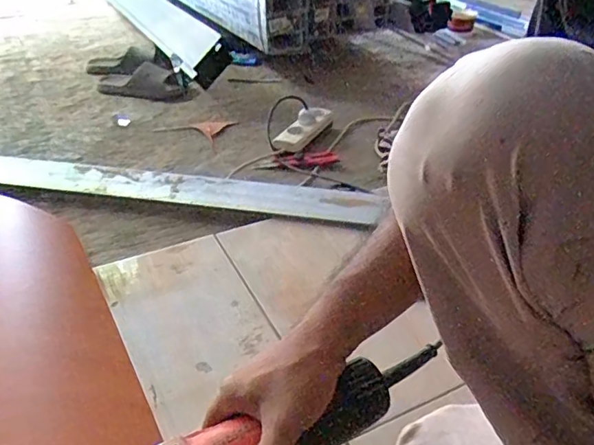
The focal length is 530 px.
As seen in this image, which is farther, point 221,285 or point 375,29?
point 375,29

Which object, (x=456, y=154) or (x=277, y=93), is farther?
(x=277, y=93)

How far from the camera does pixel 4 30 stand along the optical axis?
1828 millimetres

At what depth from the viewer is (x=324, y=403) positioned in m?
0.408

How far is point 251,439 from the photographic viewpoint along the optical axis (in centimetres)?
39.9

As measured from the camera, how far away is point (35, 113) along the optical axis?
124.9cm

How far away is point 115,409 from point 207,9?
1494mm

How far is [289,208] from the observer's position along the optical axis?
2.876 ft

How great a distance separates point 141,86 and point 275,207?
670 mm

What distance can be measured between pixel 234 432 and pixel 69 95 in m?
1.190

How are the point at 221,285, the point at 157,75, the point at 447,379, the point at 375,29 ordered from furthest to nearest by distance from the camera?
the point at 375,29 → the point at 157,75 → the point at 221,285 → the point at 447,379

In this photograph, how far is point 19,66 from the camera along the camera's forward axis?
154.6cm

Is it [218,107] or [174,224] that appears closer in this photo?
[174,224]

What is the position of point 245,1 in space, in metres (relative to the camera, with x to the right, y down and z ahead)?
(-0.138, -0.591, 1.418)

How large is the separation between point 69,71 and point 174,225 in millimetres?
895

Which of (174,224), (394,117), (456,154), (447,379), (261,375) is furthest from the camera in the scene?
(394,117)

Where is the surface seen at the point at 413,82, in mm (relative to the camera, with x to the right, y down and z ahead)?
(312, -377, 1426)

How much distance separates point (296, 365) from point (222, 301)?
0.323 meters

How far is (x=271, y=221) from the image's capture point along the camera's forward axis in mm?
856

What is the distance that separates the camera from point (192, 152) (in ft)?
3.599

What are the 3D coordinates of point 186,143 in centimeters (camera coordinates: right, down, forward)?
(-23.4, -16.8, 112.7)

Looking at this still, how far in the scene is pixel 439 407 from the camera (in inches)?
22.56

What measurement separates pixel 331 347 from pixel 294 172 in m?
0.629
